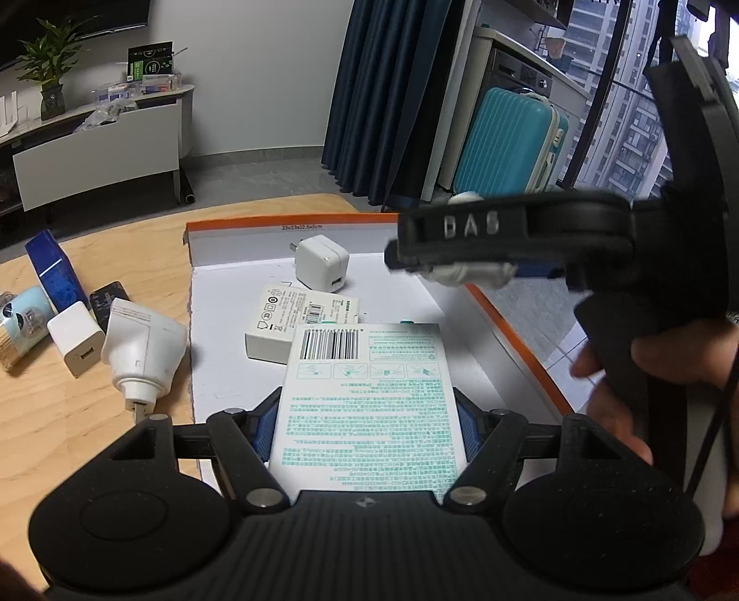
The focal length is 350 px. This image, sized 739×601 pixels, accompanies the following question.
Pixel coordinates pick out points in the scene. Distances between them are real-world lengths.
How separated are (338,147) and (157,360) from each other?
1.509 m

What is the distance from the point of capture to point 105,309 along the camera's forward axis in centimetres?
21.5

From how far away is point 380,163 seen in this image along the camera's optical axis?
48.78 inches

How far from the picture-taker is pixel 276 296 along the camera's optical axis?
0.253 meters

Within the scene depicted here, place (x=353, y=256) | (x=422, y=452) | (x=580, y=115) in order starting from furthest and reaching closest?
(x=580, y=115)
(x=353, y=256)
(x=422, y=452)

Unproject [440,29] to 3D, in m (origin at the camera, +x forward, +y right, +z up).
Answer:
(0.803, 0.234, 0.917)

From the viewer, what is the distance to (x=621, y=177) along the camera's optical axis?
74.15 inches

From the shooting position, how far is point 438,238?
0.115 metres

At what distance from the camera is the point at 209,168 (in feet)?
4.671

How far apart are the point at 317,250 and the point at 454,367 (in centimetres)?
14.7

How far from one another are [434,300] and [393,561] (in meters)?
0.296

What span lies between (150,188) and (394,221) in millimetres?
1350

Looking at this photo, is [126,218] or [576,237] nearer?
[576,237]

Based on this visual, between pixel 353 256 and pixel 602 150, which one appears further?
pixel 602 150

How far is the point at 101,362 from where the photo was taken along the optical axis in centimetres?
20.4

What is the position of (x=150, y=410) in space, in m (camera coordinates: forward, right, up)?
(0.181, -0.137, -0.060)

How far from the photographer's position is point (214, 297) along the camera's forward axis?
277 mm

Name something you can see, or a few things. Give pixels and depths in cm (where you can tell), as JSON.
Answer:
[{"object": "white plug adapter", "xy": [142, 351], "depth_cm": 17.5}, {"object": "orange-edged tray", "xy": [469, 328], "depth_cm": 28.6}, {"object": "flat printed card box", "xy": [366, 402], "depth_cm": 12.1}, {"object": "white cube", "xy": [76, 345], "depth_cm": 18.1}, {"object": "small cube charger", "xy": [322, 269], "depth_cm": 28.1}, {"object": "can", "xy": [20, 323]}]
